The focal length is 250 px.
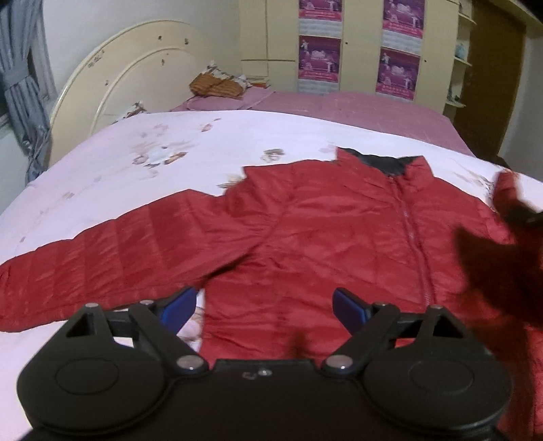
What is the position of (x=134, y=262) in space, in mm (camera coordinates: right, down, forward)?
(-152, 39, 259)

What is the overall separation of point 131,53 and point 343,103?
1.319 m

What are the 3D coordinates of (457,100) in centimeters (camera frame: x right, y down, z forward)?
(216.9, -146.4, 198.6)

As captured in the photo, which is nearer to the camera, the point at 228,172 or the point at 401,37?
the point at 228,172

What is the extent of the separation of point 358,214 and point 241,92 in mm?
1616

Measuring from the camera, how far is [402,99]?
193.6cm

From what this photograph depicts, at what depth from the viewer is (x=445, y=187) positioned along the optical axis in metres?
0.361

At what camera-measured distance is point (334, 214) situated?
0.312 m

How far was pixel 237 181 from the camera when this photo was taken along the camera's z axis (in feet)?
1.291

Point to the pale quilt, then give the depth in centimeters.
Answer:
(135, 163), 44.4 centimeters

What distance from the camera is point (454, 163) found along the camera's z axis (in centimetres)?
47.1

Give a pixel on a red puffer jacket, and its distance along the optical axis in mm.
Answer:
[322,231], 290 mm

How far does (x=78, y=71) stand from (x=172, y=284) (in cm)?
107.5

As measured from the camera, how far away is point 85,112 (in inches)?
30.80

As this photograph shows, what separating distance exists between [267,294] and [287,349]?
60 millimetres

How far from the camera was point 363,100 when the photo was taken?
155.8 cm

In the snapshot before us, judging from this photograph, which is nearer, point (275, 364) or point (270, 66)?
point (275, 364)

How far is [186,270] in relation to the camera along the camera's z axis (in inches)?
9.68

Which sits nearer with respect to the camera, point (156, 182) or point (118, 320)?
point (118, 320)
